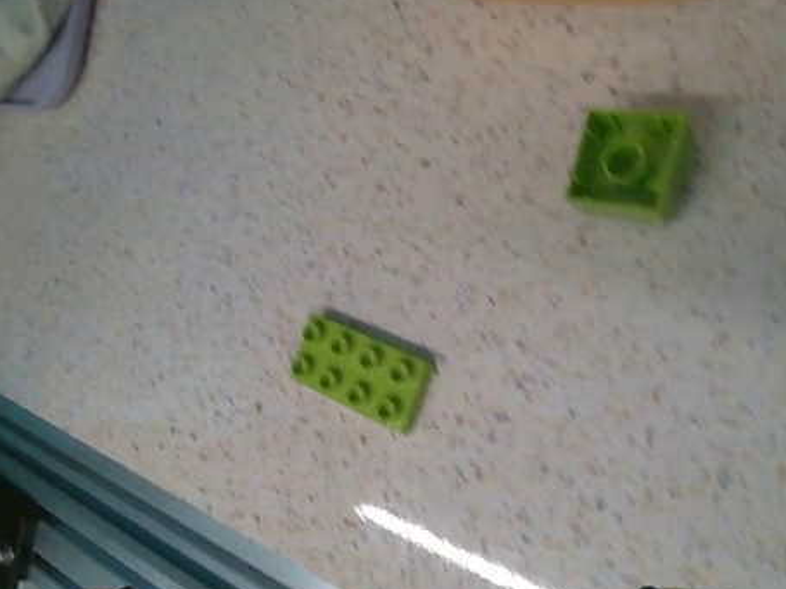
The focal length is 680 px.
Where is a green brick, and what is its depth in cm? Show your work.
Position in the image: (363, 370)
Edges: (345, 405), (377, 334)
Size in pixels = √((377 − 345)² + (405 − 334)²) = 78 px
True size ≈ 3.2 cm
Depth = focal length × true size ÷ size in pixels = 680 × 3.2 ÷ 78 = 27.9 cm
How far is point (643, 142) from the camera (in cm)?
21.6
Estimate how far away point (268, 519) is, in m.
0.324
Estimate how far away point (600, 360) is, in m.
0.242
